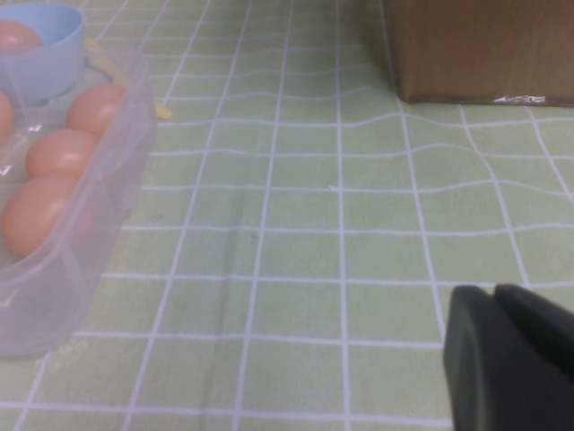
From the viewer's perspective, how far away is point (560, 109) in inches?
15.69

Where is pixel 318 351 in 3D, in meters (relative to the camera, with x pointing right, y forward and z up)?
(0.018, 0.256, -0.061)

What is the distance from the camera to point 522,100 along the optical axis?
1.326 ft

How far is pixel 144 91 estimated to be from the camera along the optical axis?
1.192 ft

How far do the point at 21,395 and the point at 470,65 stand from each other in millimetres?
349

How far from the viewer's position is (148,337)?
271mm

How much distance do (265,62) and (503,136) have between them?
0.707 feet

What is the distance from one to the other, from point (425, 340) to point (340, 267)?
62 mm

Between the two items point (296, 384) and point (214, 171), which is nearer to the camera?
point (296, 384)

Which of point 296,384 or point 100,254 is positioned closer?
point 296,384

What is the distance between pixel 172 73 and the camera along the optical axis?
486 millimetres

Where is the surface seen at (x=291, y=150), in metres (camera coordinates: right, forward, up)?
(0.008, 0.383, 0.050)

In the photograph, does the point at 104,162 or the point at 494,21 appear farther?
the point at 494,21

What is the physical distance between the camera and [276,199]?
0.345 metres

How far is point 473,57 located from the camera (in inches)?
15.22

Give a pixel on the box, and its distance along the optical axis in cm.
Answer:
(100,215), 29.0 cm

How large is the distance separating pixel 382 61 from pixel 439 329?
281 millimetres

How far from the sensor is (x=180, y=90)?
0.460 meters
